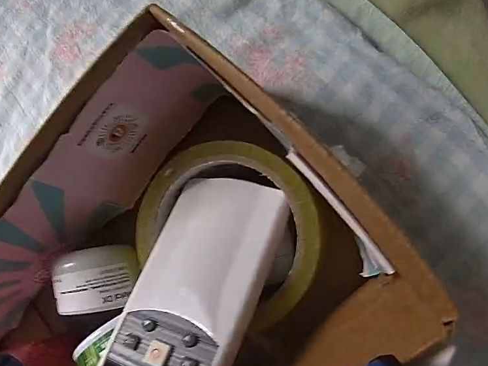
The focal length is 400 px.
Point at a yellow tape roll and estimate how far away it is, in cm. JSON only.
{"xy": [295, 198], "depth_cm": 17.7}
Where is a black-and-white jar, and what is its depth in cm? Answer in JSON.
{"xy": [93, 283], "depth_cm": 22.2}
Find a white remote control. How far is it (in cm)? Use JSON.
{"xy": [191, 322], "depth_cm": 16.7}
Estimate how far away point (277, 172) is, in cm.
17.9
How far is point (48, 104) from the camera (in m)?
0.288
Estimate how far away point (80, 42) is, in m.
0.276
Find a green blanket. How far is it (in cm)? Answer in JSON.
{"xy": [455, 30], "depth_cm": 17.8}
